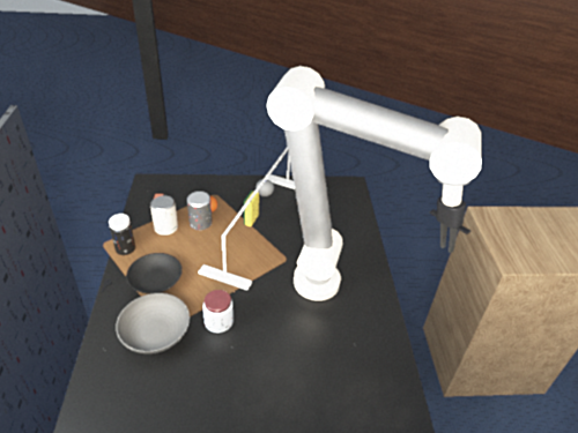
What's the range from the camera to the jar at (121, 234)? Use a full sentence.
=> Looking through the camera, the jar at (121, 234) is about 4.8 feet away.
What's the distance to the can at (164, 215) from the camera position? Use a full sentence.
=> From the lens, the can at (164, 215) is about 5.1 feet away.
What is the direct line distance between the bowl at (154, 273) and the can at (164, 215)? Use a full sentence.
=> The vector from the bowl at (154, 273) to the can at (164, 215) has a length of 0.6 feet.
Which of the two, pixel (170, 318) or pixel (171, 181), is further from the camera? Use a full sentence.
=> Comparing how far pixel (170, 318) and pixel (171, 181) are from the camera, the farther is pixel (171, 181).
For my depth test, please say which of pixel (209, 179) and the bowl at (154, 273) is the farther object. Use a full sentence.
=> From the camera's viewpoint, the farther of pixel (209, 179) and the bowl at (154, 273) is pixel (209, 179).
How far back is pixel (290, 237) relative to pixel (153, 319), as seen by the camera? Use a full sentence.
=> From the camera, pixel (290, 237) is more distant than pixel (153, 319) by 0.9 feet.
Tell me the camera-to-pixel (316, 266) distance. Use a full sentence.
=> In this image, the depth of pixel (316, 266) is roughly 4.5 feet.
